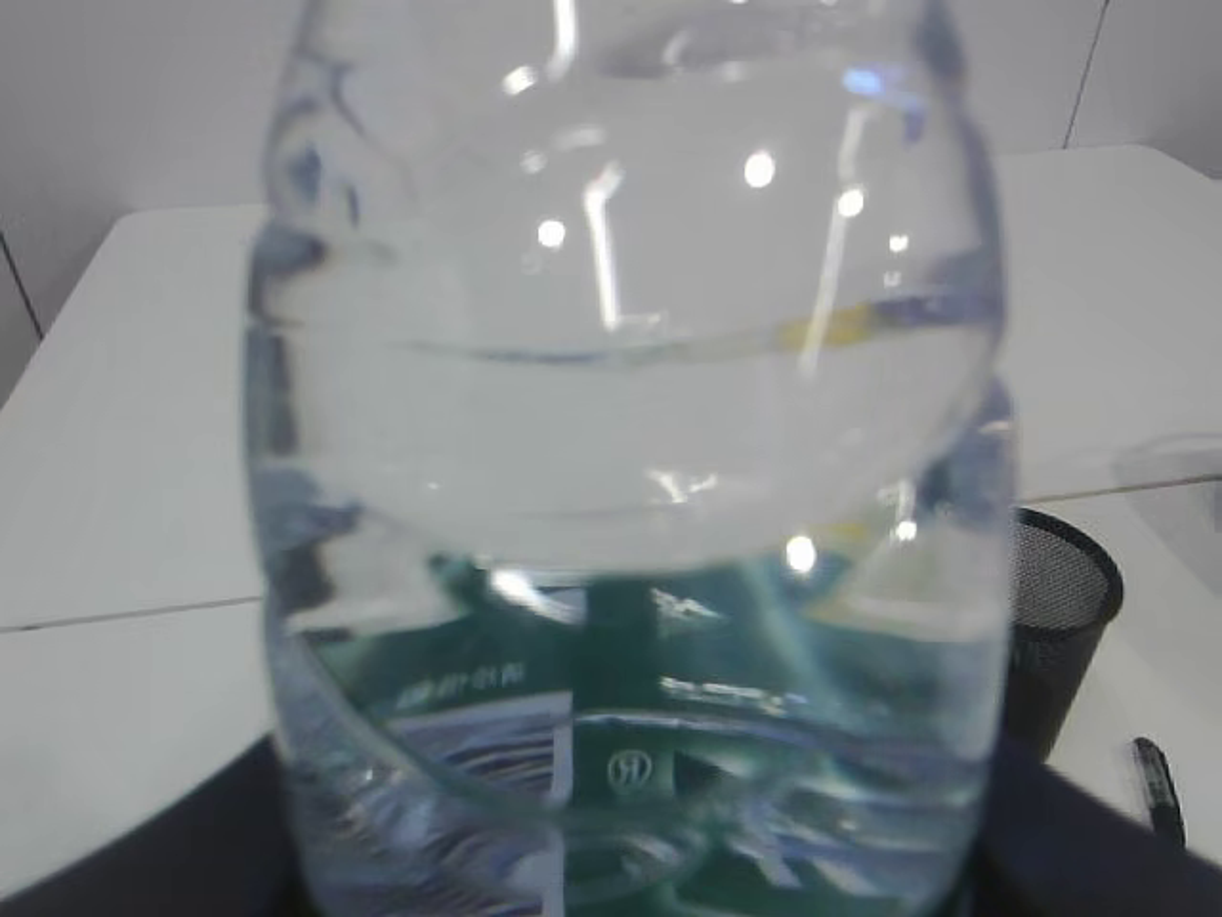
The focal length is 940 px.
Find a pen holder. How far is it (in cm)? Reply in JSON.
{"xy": [1066, 581], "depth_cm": 44.2}
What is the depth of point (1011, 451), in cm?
64.0
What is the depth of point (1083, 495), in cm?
62.4
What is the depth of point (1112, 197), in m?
1.022
